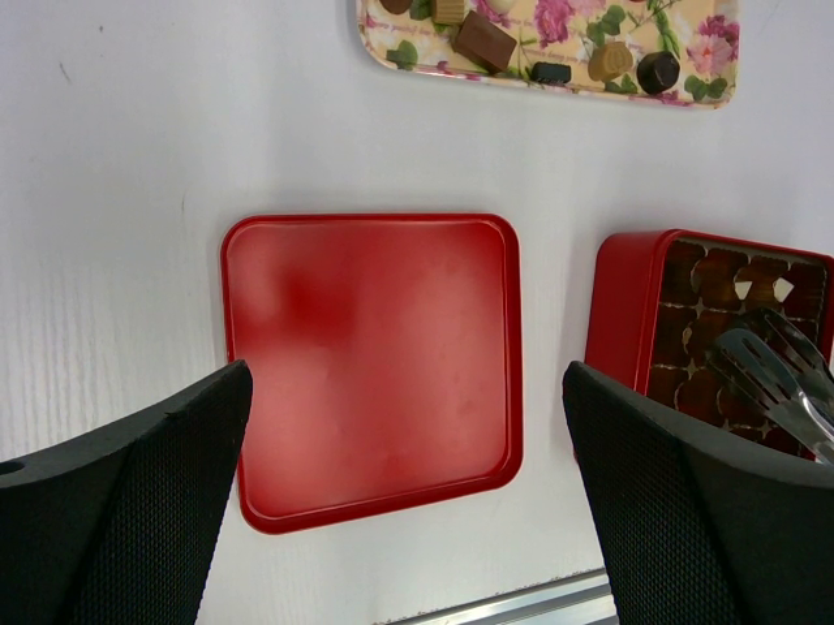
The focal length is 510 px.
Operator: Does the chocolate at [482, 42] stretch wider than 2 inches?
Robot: No.
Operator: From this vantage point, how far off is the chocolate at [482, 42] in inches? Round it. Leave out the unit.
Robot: 12
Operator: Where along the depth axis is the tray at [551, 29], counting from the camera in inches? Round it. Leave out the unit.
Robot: 13
